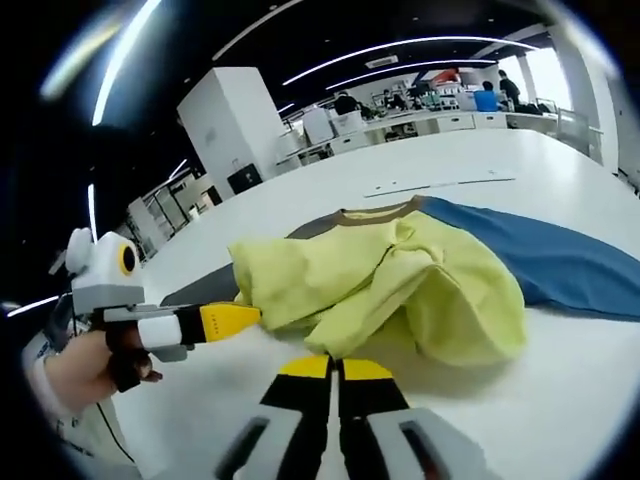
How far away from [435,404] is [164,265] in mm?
915

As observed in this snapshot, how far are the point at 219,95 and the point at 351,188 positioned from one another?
107.46 inches

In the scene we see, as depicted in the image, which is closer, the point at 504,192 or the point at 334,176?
the point at 504,192

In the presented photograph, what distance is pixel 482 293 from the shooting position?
0.125m

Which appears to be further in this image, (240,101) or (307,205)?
(240,101)

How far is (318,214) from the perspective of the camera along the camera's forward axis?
383 mm

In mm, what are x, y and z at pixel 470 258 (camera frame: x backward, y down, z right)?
(-155, 2, 120)

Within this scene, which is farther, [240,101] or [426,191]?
[240,101]

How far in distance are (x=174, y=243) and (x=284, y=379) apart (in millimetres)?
1233

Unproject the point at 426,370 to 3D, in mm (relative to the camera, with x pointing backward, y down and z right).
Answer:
(-110, 72, 60)

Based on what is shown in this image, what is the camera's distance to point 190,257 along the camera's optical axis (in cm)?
53.2

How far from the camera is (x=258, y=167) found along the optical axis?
2.333m

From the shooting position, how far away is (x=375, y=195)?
35.8cm

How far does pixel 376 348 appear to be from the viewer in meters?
0.138

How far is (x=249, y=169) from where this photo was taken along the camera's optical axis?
7.378 ft

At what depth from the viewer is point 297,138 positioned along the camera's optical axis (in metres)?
2.191

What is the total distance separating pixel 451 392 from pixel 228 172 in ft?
9.955

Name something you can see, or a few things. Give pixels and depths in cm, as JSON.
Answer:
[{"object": "tall white square pillar", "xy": [235, 125], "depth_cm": 203.3}]
